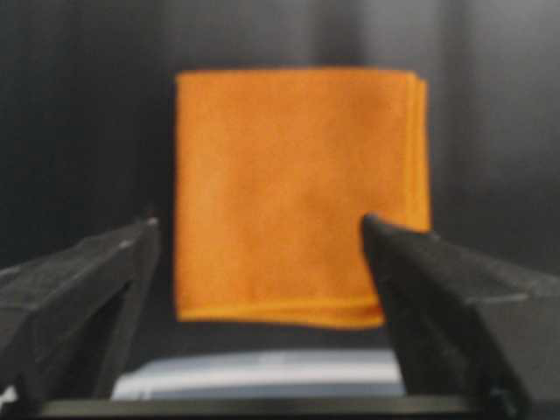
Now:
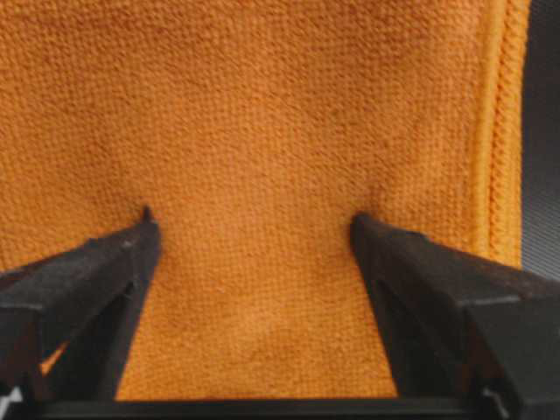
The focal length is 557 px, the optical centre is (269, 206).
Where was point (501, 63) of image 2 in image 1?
[420, 125]
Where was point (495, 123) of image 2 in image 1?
[418, 148]
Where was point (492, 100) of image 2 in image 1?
[416, 139]
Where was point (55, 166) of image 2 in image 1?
[239, 150]
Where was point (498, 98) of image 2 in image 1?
[419, 138]
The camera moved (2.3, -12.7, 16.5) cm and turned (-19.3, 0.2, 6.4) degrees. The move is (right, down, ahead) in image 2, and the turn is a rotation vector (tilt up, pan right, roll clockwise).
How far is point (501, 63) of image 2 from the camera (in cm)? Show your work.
Match in image 1: (420, 125)
Lens distortion: small
With the camera's turn undone = (420, 125) rotated by (19.3, -0.2, -6.4) degrees = (414, -104)
Disparity in y = -104 - 63 = -167 px
Pixels from centre = -104 - 206 = -310 px
Depth = (focal length * move down - pixels from centre * move ahead) / disparity = (557 * (-12.7) - (-310) * 16.5) / (-167) = (-7073.9 - (-5115)) / (-167) = -1958.9 / (-167) = 11.7 cm
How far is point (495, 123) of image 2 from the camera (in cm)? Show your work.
Match in image 1: (418, 148)
Lens distortion: small
With the camera's turn undone = (418, 148) rotated by (19.3, -0.2, -6.4) degrees = (412, -75)
Disparity in y = -75 - 123 = -198 px
Pixels from centre = -75 - 206 = -281 px
Depth = (focal length * move down - pixels from centre * move ahead) / disparity = (557 * (-12.7) - (-281) * 16.5) / (-198) = (-7073.9 - (-4636.5)) / (-198) = -2437.4 / (-198) = 12.3 cm
